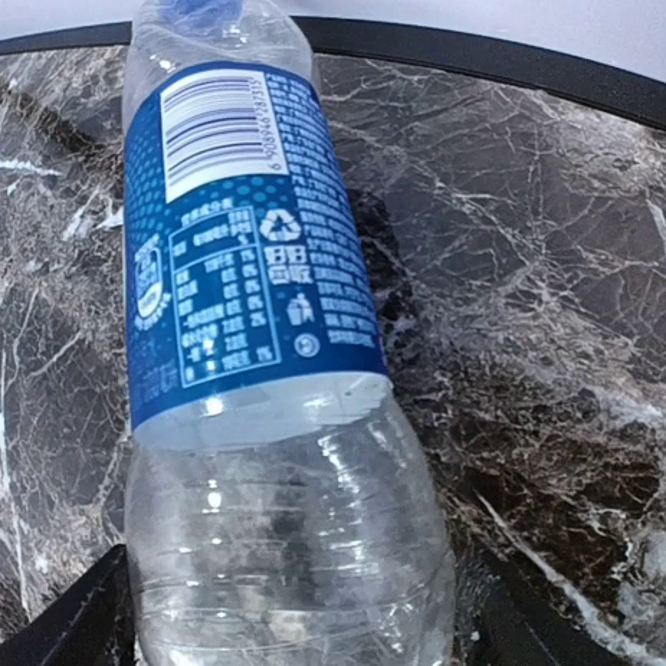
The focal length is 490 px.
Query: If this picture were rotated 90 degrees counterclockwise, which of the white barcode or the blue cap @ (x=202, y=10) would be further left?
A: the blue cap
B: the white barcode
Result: A: the blue cap
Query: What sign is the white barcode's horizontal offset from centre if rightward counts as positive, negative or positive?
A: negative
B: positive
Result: A: negative
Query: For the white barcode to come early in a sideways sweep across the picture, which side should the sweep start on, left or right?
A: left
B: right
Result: A: left
